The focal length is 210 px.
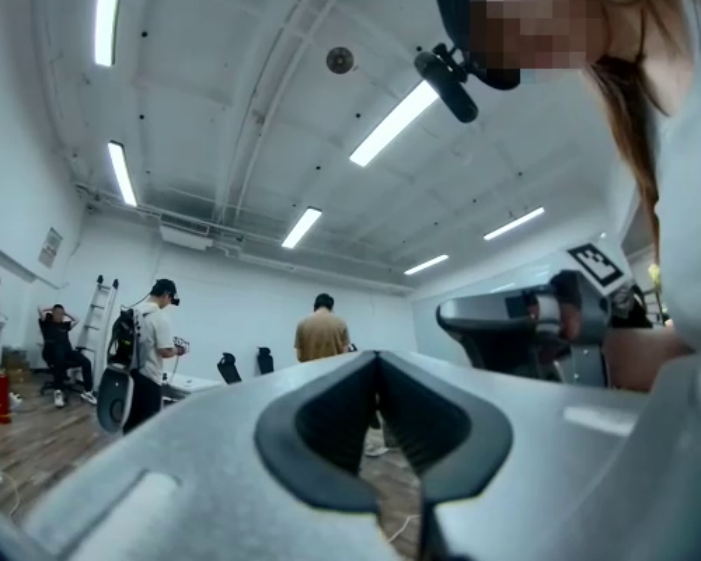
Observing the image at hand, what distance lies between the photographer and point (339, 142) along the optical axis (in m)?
2.329

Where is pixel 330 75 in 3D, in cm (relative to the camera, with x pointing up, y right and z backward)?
(199.3, -24.1, -149.6)

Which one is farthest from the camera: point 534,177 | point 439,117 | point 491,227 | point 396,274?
point 396,274

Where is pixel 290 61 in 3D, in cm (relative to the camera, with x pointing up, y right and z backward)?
(195.9, -59.5, -128.5)

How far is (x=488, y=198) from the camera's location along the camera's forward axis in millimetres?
3356

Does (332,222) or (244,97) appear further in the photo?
(332,222)

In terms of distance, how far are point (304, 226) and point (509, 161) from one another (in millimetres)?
3378

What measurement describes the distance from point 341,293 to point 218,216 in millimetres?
2964

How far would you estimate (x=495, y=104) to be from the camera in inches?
66.01

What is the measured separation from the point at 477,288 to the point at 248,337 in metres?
4.762

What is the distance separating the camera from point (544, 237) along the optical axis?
10.499 ft

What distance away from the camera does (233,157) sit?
7.231 feet

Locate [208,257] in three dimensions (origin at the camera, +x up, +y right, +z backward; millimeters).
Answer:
(353, -2599, -3484)

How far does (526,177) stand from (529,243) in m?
1.421

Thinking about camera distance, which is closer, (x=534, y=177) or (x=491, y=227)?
(x=534, y=177)

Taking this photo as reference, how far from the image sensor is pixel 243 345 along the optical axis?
11.344 ft

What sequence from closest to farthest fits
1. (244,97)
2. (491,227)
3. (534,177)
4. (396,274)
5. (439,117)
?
1. (244,97)
2. (439,117)
3. (534,177)
4. (491,227)
5. (396,274)

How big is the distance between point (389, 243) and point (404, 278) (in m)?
1.291

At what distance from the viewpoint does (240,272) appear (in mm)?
3748

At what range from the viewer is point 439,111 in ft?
6.149

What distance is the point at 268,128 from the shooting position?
6.709 ft

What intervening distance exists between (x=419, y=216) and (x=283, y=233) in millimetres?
2806

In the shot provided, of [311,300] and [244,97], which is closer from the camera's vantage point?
[244,97]
